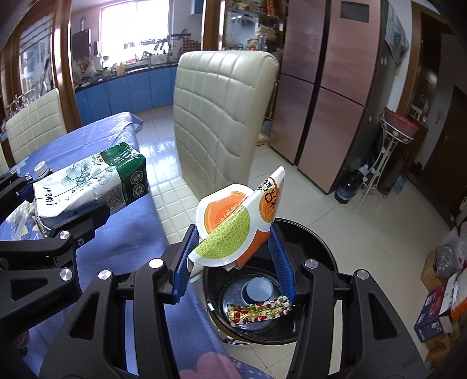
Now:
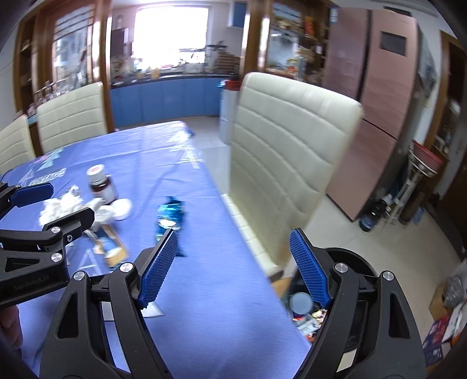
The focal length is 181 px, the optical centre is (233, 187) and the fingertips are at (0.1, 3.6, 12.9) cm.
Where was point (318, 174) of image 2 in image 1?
[234, 137]
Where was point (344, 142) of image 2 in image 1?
[256, 98]
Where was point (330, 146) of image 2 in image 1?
[240, 104]
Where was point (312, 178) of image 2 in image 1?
[229, 143]
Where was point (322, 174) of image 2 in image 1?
[237, 136]
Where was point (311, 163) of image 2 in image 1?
[228, 128]
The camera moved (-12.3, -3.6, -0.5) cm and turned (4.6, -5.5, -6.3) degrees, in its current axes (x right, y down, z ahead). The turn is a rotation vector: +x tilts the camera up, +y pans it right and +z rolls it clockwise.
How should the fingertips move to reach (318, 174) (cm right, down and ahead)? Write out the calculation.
Same point in image 1: (234, 137)
Lens distortion: too large to triangulate
Estimated depth ~ 32.3 cm
Right of the camera ~ 16.6 cm
Down from the camera ~ -2.5 cm
From the fingertips = (right, down, depth) - fingertips = (16.6, -2.5, 32.3) - (0.1, 3.6, 12.9) = (16.5, -6.1, 19.4) cm
Between the fingers? no
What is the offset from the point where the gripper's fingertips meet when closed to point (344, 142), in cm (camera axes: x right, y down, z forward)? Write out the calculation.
Same point in image 1: (256, 98)
Lens distortion: too large to triangulate
Estimated depth ~ 27.1 cm
Right of the camera ~ 19.9 cm
Down from the camera ~ -7.9 cm
From the fingertips = (right, down, depth) - fingertips = (19.9, -7.9, 27.1) - (0.1, 3.6, 12.9) = (19.8, -11.5, 14.2) cm
Between the fingers? no
